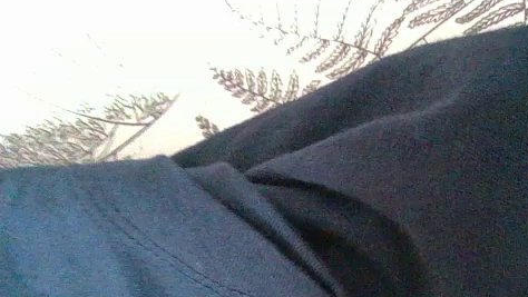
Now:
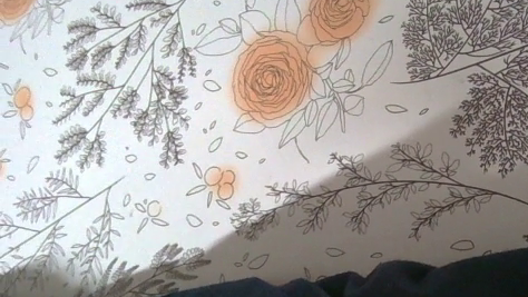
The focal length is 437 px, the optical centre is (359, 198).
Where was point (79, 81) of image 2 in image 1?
out of view
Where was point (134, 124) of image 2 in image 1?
out of view
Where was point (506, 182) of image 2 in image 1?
out of view
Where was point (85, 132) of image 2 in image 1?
out of view
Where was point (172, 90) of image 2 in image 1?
out of view
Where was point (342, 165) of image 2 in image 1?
out of view
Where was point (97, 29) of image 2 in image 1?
out of view
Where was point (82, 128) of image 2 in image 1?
out of view
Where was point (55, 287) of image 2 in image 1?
out of view
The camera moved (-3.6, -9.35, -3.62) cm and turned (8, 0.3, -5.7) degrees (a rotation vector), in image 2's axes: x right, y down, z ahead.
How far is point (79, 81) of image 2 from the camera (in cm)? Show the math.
Match in image 1: out of view, so can't triangulate
Estimated depth ≈ 22.7 cm
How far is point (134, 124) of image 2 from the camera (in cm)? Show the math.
Match in image 1: out of view, so can't triangulate
Estimated depth ≈ 21.4 cm
